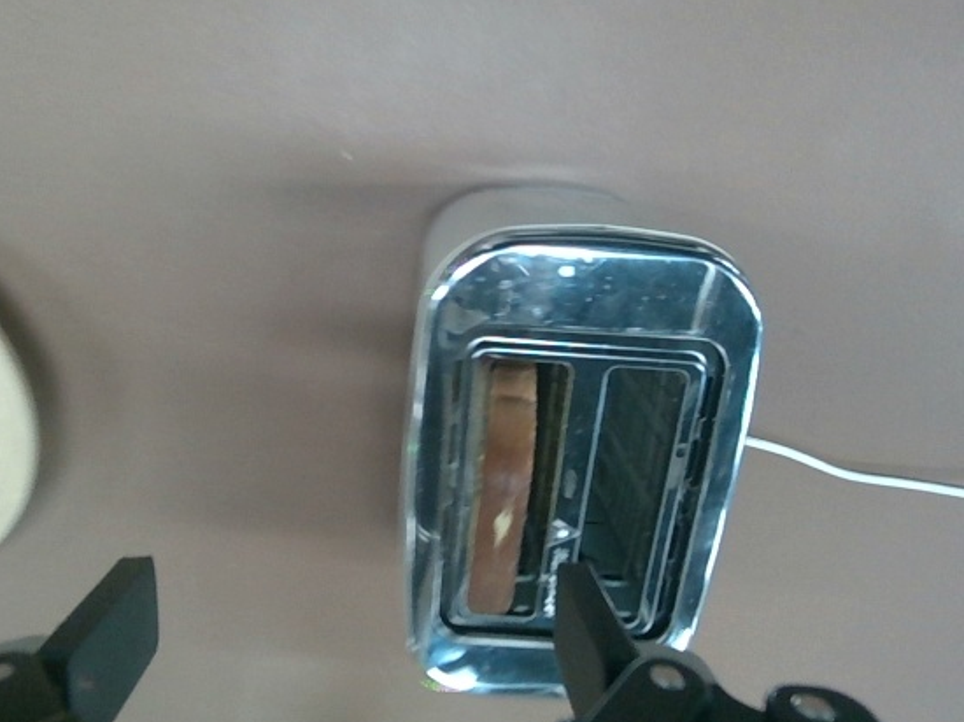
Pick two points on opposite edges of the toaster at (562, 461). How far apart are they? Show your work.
Real span ≈ 15.6 cm
Endpoints: (406, 449), (736, 475)
Span in pixels = √((736 - 406)² + (475 - 449)²) = 331 px
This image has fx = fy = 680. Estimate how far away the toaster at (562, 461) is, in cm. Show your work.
Depth = focal length × real span / span in pixels = 680 × 15.6 / 331 = 32.0 cm
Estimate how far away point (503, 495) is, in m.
0.303
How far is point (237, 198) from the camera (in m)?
0.461
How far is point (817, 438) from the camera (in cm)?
50.3
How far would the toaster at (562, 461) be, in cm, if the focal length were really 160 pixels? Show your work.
Depth = focal length × real span / span in pixels = 160 × 15.6 / 331 = 7.5 cm
